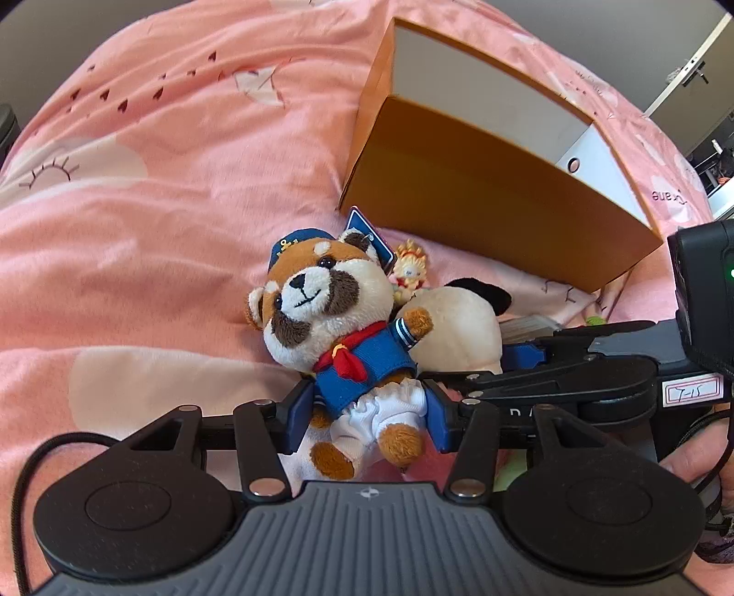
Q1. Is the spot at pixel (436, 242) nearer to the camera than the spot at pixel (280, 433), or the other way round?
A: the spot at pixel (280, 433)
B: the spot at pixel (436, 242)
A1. A

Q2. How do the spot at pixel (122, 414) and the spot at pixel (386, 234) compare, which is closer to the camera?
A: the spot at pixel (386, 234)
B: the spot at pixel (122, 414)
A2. B

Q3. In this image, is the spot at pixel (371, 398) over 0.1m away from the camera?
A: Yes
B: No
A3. A

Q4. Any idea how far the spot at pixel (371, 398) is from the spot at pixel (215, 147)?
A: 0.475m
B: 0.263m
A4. B

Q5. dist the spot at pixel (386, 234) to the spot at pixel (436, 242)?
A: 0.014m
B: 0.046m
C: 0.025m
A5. B

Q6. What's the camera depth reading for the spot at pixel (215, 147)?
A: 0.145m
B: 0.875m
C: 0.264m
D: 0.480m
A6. C

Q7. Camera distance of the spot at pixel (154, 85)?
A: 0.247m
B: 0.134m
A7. A

